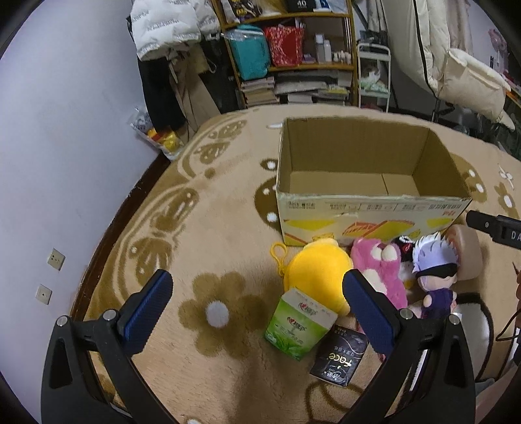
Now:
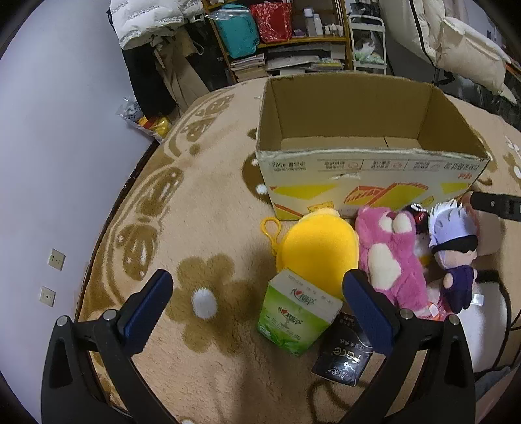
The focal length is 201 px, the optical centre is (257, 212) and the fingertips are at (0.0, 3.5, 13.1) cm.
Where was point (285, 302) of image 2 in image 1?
[293, 312]
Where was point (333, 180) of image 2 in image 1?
[335, 217]
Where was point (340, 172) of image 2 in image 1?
[342, 212]
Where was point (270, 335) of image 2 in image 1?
[276, 341]
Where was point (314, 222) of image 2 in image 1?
[316, 250]
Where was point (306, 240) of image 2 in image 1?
[309, 264]
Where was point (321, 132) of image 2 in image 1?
[326, 168]
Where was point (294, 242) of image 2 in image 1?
[299, 265]
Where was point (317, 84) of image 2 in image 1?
[328, 128]
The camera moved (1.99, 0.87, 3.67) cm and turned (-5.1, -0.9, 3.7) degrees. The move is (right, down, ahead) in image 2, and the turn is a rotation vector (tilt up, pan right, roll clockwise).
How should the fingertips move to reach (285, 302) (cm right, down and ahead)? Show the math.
In image 1: (293, 312)
Lens distortion: too large to triangulate
Estimated depth ≈ 12.6 cm
Right of the camera ≈ 1.9 cm
Down from the camera ≈ 6.0 cm
From the fingertips = (right, down, depth) - fingertips = (1.9, 6.0, 12.6) - (0.0, 3.5, 13.1) = (1.9, 2.5, -0.5) cm
Between the fingers? no
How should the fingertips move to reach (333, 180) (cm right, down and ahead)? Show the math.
In image 1: (335, 217)
Lens distortion: too large to triangulate
Estimated depth ≈ 15.6 cm
Right of the camera ≈ 6.3 cm
Down from the camera ≈ -2.7 cm
From the fingertips = (right, down, depth) - fingertips = (6.3, -2.7, 15.6) - (0.0, 3.5, 13.1) = (6.3, -6.2, 2.5) cm
Between the fingers? no
